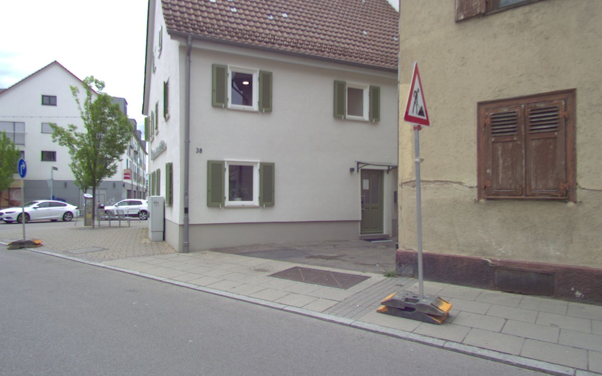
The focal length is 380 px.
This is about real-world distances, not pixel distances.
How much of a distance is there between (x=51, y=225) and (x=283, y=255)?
2154 cm

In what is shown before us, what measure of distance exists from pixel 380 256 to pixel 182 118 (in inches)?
235

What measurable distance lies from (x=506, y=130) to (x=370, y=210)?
262 inches

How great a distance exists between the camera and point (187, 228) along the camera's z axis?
9230 millimetres

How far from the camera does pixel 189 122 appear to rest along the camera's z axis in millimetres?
9318

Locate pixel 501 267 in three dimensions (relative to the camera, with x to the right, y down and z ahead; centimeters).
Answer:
(291, 112, 569)

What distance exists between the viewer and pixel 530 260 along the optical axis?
18.0 ft

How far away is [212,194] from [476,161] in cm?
619

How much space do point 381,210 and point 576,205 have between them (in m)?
7.23

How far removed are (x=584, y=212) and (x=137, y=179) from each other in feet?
194

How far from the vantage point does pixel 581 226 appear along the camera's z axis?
5.19m

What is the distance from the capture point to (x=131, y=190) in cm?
4887

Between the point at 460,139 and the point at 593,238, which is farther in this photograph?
the point at 460,139

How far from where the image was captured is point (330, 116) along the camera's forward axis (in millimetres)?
11384

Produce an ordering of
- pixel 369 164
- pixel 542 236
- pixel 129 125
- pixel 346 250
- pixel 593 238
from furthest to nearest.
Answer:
pixel 129 125
pixel 369 164
pixel 346 250
pixel 542 236
pixel 593 238

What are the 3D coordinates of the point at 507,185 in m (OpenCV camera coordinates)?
(3.00, -0.04, 5.72)

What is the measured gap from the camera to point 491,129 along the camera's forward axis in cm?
582

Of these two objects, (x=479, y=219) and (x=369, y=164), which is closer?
(x=479, y=219)

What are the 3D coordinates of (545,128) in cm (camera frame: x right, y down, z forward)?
(337, -80, 545)

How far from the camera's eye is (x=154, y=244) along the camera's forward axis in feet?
38.1

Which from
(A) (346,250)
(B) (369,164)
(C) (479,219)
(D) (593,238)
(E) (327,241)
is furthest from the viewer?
(B) (369,164)

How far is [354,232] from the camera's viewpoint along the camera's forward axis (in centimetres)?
1169

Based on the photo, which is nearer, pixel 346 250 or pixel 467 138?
pixel 467 138
